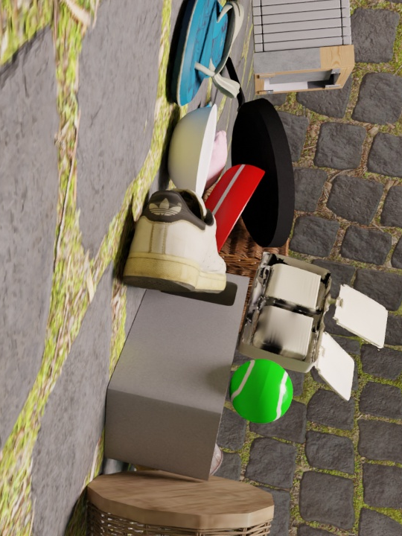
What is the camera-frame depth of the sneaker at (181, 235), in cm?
70.1
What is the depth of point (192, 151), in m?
0.739
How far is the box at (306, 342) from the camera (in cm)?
84.8
